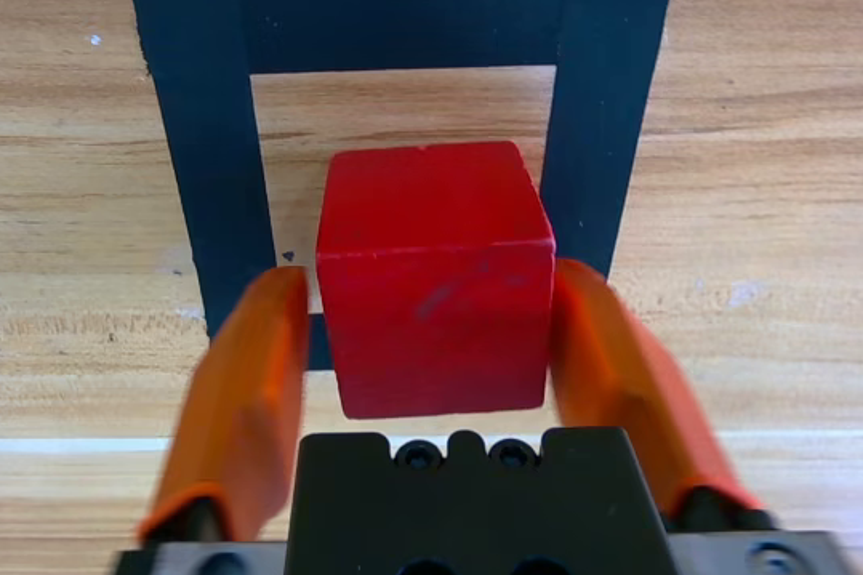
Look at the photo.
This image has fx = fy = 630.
Query: Estimate the camera's range to the small bright red matte cube. Give it in cm.
Result: 10.3
Query: Do you know how wide the small bright red matte cube is (cm)?
Result: 3.9
